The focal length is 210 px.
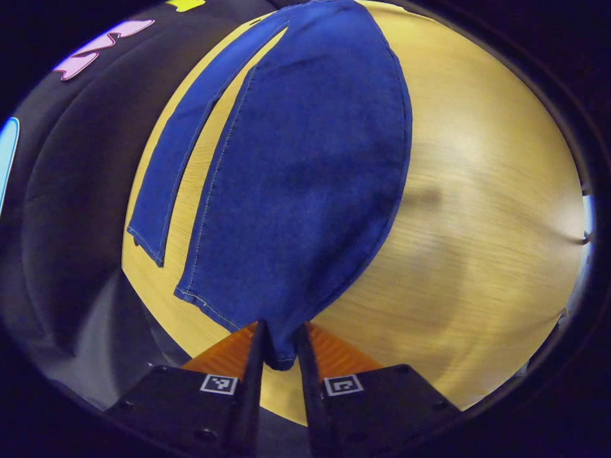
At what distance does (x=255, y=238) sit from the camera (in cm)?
17.5

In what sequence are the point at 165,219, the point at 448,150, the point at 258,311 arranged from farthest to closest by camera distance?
1. the point at 165,219
2. the point at 258,311
3. the point at 448,150

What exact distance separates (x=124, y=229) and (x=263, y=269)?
50.5 centimetres

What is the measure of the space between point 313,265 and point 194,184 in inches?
8.12

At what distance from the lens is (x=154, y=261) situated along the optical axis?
0.287 meters

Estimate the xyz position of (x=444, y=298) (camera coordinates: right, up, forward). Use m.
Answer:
(0.098, -0.053, 0.111)

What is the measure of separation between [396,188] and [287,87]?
0.164m

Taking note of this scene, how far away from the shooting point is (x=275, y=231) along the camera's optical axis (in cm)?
16.6

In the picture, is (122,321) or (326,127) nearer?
(326,127)

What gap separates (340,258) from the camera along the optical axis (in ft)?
0.472

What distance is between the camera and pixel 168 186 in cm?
28.0

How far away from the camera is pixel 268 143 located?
0.579ft

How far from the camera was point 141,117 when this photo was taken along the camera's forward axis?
0.330 m

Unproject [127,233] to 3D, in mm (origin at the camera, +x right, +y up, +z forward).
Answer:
(-443, -12, 376)

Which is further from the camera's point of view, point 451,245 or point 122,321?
point 122,321

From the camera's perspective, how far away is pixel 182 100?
0.314 metres

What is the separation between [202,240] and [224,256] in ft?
0.139

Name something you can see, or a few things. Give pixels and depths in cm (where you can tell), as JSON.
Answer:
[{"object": "pale yellow wood-grain tabletop", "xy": [485, 209]}, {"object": "blue denim jeans", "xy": [298, 183], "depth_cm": 15.9}]
